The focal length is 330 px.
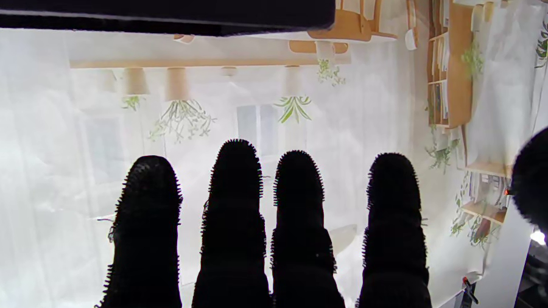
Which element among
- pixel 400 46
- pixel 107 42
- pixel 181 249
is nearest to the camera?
pixel 107 42

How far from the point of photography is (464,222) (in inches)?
43.29

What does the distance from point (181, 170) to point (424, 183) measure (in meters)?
0.671

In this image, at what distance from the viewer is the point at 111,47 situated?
46.5 centimetres

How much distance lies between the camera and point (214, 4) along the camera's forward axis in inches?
3.80

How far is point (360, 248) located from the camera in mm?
784

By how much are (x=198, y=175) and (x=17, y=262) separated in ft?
0.838

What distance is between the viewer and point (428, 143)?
879 millimetres

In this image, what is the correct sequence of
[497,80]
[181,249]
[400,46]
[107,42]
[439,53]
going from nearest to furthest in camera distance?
1. [107,42]
2. [181,249]
3. [400,46]
4. [439,53]
5. [497,80]

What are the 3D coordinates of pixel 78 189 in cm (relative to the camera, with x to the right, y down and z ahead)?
(-26.7, 4.8, 47.9)

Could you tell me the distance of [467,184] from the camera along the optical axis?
1051 mm

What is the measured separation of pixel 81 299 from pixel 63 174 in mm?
185

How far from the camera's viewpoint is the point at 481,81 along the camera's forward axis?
1.026 meters

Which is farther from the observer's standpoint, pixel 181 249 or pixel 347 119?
pixel 347 119

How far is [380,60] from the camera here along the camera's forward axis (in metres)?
0.726

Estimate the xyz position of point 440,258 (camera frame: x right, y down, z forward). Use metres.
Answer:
(0.547, 0.342, 1.067)

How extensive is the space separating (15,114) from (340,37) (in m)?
0.540

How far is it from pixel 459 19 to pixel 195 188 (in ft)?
2.783

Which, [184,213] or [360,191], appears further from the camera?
[360,191]

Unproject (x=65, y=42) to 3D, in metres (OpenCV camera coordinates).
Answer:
(-0.269, -0.145, 0.443)

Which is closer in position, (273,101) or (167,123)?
(167,123)

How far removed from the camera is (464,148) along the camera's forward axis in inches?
39.47

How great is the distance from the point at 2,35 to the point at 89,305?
1.249 ft
